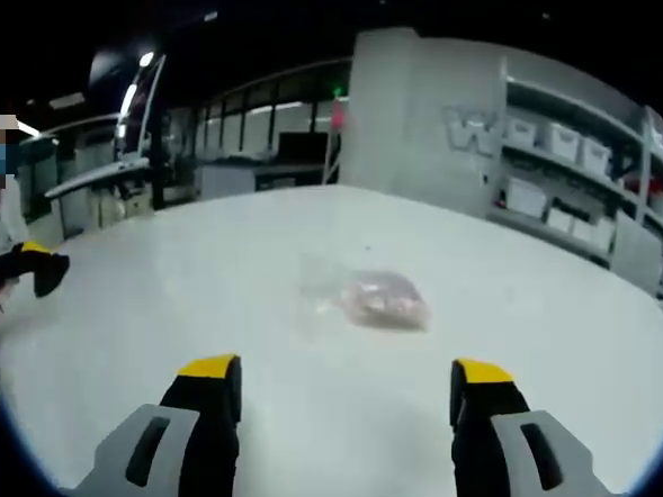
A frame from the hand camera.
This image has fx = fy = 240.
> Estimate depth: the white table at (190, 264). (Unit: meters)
0.233 m.
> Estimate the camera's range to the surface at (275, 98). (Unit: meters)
Estimated at 2.751 m.
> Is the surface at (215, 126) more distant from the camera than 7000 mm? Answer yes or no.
no
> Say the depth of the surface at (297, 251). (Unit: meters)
It's about 0.297 m away.
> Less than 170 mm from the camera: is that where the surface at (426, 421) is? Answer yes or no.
yes
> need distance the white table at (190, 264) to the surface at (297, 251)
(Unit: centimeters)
I get 13.3 cm.
